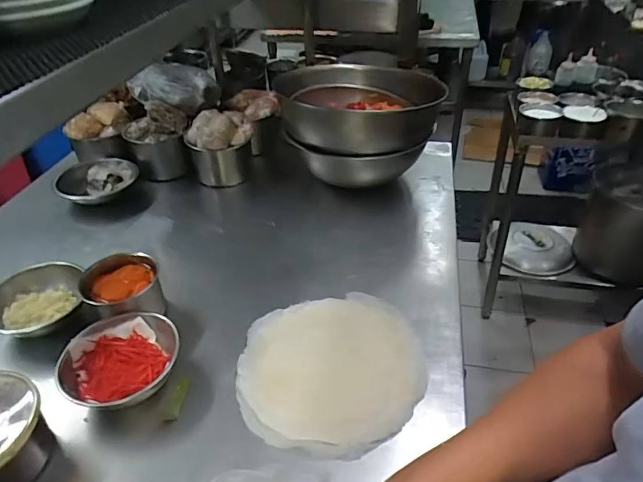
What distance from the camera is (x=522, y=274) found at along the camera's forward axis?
1662mm

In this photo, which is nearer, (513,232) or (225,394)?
(225,394)

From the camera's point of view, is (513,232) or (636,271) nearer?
(636,271)

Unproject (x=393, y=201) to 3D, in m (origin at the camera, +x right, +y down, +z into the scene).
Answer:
(0.163, -0.089, 1.023)

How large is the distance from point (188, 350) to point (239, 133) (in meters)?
0.509

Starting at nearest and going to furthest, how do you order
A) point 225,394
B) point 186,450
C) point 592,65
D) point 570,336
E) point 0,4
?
point 0,4 < point 186,450 < point 225,394 < point 592,65 < point 570,336

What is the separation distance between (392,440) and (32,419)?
16.92 inches

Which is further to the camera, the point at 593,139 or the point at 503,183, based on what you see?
the point at 503,183

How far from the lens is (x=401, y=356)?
698 millimetres

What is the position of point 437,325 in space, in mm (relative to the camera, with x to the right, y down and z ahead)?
(190, 138, 741)

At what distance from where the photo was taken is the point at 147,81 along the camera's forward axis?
110.8cm

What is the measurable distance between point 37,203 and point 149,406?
1.847 feet

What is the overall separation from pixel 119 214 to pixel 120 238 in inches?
4.28

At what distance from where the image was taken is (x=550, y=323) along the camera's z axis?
180.2 cm

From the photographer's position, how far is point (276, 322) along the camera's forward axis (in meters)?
0.744

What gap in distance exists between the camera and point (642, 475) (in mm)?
221

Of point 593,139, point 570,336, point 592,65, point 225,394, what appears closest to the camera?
point 225,394

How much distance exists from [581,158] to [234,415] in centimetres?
237.7

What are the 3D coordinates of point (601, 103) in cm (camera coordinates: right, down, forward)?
(86.6, -42.5, 138.7)

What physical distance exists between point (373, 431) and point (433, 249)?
16.00 inches

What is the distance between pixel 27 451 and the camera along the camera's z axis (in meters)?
0.583

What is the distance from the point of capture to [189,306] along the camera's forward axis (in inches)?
31.37

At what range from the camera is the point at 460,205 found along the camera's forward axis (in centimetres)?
229.8
